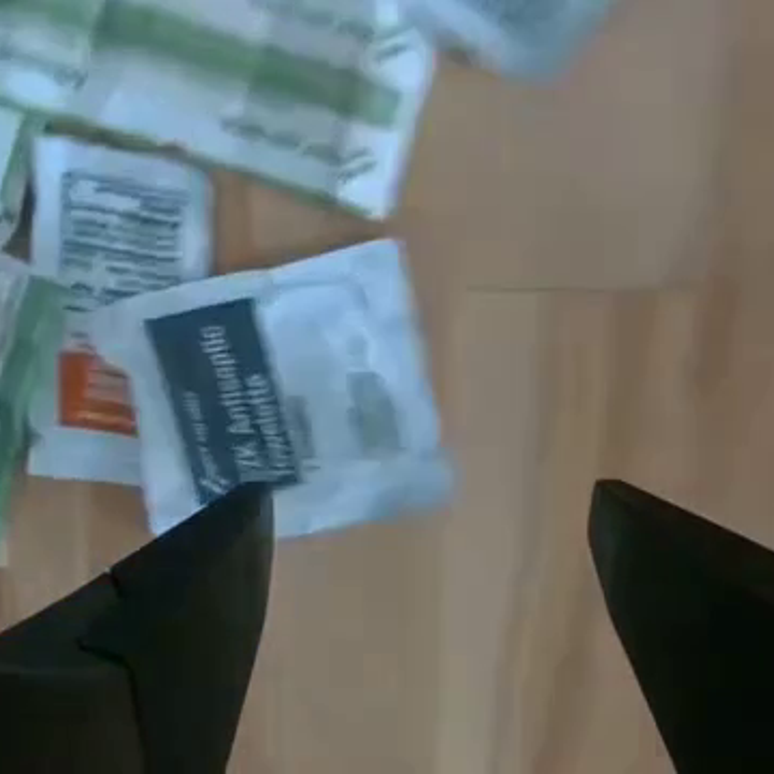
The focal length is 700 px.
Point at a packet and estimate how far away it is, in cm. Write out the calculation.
Location: (269, 355)
Edge pixels: (143, 433), (424, 369)
Span in the image = sqrt((424 - 143)^2 + (433 - 369)^2) = 288 px
Real span: about 5.4 cm
Depth = focal length * real span / span in the image = 700 * 5.4 / 288 = 13.1 cm
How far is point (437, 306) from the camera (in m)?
0.127
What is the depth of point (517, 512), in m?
0.138
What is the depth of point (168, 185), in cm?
11.9
